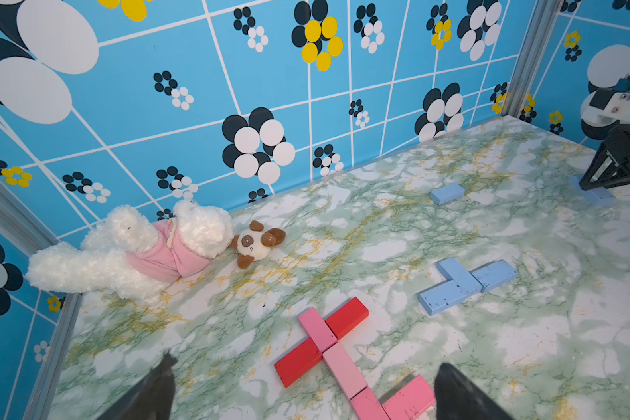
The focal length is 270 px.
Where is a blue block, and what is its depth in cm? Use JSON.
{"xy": [447, 193], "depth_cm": 54.8}
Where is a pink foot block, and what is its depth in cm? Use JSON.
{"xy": [412, 400], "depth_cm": 31.5}
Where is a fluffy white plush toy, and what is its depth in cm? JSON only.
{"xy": [136, 253], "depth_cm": 39.8}
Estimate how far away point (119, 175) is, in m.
0.534
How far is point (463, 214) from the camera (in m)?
0.522
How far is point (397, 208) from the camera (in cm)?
55.9
